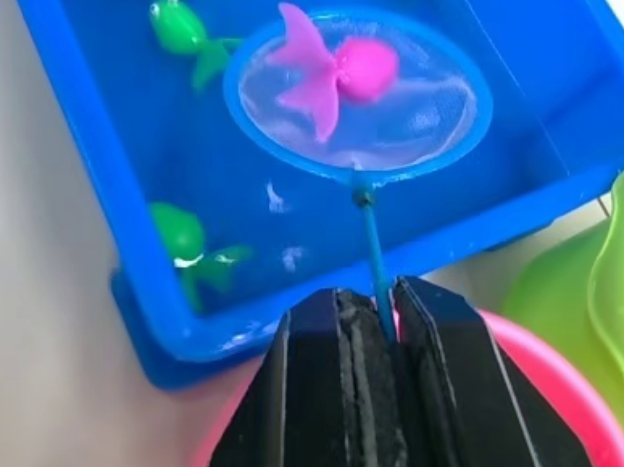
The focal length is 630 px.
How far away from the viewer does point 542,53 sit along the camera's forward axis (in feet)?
0.862

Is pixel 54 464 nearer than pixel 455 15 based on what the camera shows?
Yes

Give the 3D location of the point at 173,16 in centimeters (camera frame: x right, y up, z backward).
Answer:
(-5.4, 8.5, -24.9)

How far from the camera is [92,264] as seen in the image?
0.221m

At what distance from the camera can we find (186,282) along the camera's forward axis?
8.89 inches

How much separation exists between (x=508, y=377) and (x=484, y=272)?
0.618 ft

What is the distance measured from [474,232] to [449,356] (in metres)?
0.142

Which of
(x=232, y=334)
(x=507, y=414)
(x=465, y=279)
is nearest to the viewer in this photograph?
(x=507, y=414)

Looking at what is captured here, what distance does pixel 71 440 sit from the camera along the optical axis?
0.203m

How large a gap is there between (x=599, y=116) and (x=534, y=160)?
3.5 centimetres

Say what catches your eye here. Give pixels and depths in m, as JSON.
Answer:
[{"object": "pink fish", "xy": [334, 71], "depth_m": 0.190}]

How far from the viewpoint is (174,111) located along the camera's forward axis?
0.245 metres

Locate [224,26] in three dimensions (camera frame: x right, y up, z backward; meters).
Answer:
(-0.036, 0.085, -0.262)

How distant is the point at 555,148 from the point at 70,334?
20.4 cm

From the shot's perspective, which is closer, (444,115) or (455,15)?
(444,115)

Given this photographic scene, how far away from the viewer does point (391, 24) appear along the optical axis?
0.205 metres

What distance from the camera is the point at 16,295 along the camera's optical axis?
8.42 inches

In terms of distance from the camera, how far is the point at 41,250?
0.220 meters
